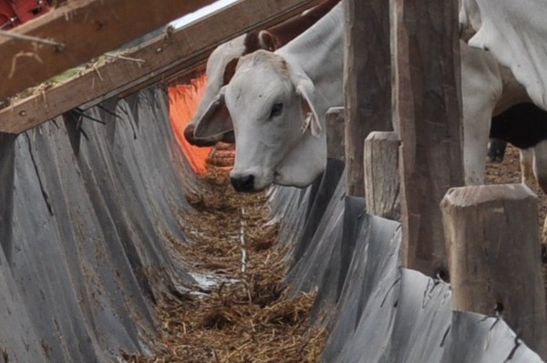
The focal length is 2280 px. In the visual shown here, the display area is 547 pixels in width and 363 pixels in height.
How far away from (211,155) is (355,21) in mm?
29194

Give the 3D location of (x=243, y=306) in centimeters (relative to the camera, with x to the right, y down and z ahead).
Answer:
(-20, 83, 1503)

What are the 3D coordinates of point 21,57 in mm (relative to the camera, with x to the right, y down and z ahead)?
(-514, -252, 4649)

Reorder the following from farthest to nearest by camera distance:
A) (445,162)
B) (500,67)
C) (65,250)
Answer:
(500,67) → (65,250) → (445,162)

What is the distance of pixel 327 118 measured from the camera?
1448 cm

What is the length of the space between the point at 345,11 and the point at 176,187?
14.5m

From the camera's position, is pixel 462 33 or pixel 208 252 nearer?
pixel 462 33

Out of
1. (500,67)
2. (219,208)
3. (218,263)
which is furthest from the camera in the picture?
(219,208)

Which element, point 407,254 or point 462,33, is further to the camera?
point 462,33

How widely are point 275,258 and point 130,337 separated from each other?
647 cm

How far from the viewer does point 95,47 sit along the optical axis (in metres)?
4.53

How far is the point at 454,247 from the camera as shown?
5.59 metres

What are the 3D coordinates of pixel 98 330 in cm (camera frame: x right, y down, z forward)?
(-87, 74, 1132)

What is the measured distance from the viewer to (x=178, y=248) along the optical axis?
777 inches

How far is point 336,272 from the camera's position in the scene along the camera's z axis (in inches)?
485

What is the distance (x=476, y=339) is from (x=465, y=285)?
0.28 meters

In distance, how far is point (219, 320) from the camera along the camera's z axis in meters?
14.4

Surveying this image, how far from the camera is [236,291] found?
1602cm

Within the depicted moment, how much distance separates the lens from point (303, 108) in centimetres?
1601

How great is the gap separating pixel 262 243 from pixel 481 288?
15.2 m

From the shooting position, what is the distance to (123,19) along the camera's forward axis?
4.52 metres

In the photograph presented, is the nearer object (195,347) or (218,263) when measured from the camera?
(195,347)

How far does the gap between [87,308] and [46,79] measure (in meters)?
6.41
